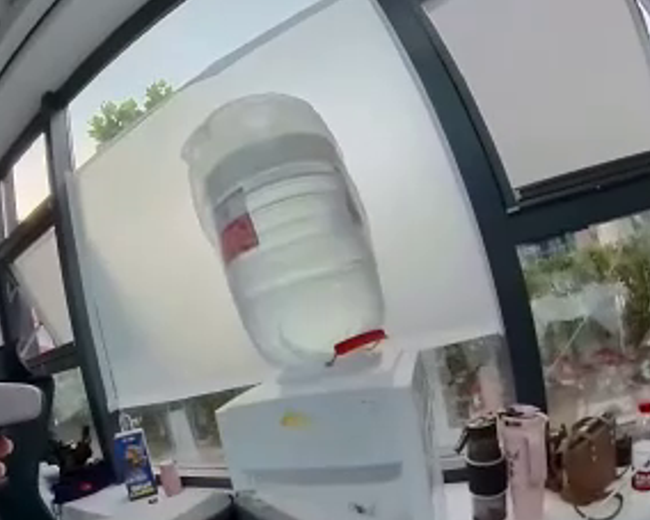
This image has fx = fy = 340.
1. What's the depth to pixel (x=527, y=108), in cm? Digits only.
95.9
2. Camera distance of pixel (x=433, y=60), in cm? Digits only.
96.0
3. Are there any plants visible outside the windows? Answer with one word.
Yes
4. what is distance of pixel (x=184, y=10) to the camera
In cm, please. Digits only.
136.5
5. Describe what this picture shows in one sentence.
A large clear water jug sits upside down on a white water dispenser in front of windows with pale blinds, with drink containers and a brown bag nearby.
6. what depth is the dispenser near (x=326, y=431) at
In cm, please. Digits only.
41.5
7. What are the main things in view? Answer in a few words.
Water jug, dispenser, windows, blinds, tumblers, brown bag
